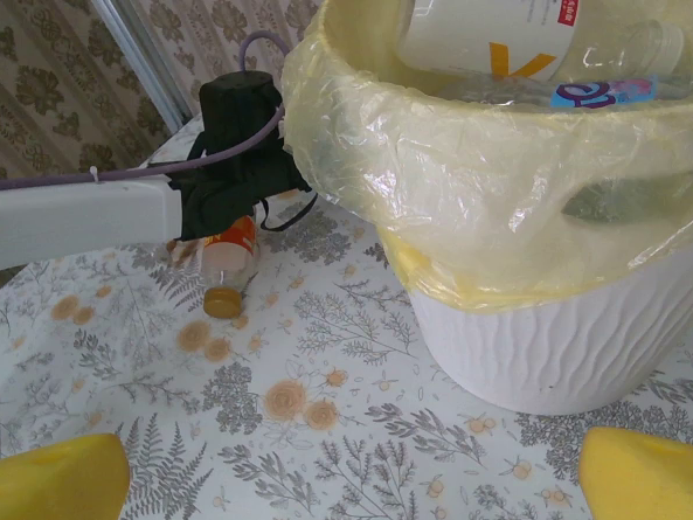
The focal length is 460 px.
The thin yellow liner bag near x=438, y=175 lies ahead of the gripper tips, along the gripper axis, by 10cm.
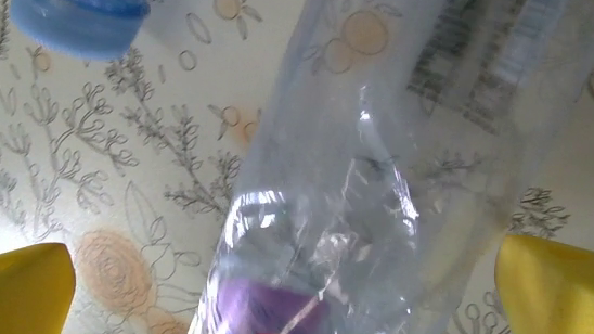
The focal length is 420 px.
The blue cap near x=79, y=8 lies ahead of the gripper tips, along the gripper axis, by 3cm.
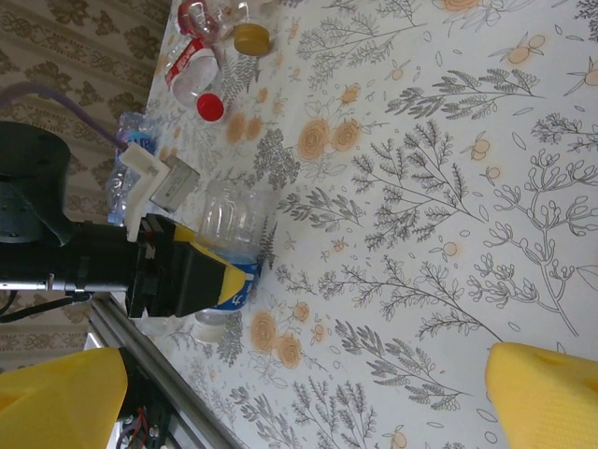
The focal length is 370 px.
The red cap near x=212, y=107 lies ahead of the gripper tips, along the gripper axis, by 41cm.
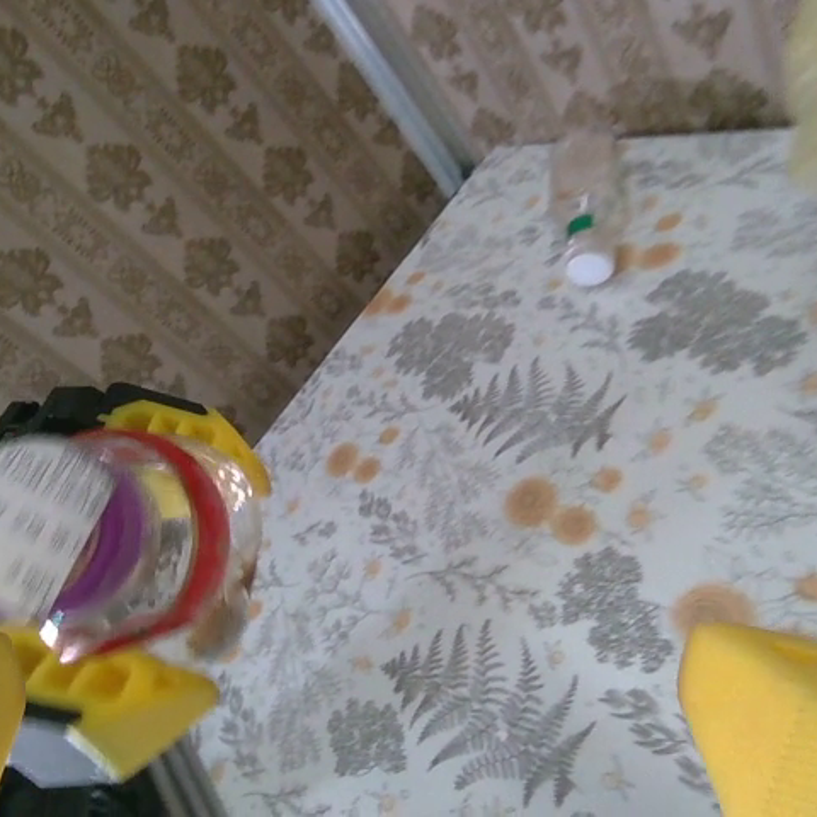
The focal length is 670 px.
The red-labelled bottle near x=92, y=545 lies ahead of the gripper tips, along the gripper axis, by 4cm.
